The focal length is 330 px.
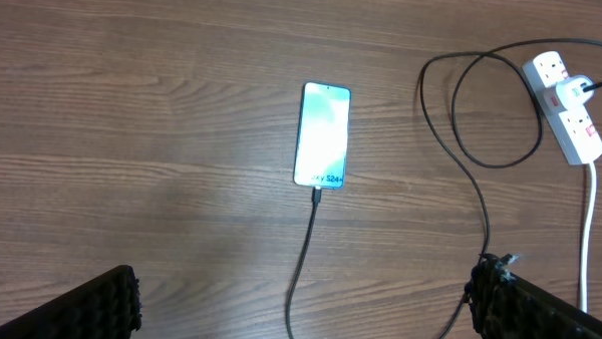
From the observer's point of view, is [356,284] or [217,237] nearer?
[217,237]

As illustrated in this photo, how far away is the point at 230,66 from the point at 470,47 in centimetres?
41.7

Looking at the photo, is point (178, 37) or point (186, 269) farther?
point (178, 37)

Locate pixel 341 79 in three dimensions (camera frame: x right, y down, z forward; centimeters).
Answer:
(6.4, -14.2, 51.7)

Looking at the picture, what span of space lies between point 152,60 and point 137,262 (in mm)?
282

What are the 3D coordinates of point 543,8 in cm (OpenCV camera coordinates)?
(45.7, -30.4, 61.5)

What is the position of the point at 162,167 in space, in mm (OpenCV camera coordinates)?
(-193, -2, 449)

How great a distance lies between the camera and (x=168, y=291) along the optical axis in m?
0.436

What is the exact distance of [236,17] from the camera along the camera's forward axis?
0.492 m

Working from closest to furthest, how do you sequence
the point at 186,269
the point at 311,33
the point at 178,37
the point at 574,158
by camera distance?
the point at 186,269
the point at 178,37
the point at 311,33
the point at 574,158

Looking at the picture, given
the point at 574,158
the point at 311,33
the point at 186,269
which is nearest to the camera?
the point at 186,269

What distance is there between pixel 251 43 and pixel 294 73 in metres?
0.079

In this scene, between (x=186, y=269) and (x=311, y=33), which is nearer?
(x=186, y=269)

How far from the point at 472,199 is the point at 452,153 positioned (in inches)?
3.24

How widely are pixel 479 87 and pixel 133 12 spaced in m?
0.567

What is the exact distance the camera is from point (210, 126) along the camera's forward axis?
0.468m

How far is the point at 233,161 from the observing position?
0.470 meters

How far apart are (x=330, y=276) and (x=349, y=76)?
0.310 meters

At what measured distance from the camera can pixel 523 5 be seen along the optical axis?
0.606 m

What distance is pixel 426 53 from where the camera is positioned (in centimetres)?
55.4

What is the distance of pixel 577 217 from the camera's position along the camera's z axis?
0.583 m

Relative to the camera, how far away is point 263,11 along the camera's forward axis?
0.503 m

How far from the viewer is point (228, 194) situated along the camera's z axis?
46.4 cm
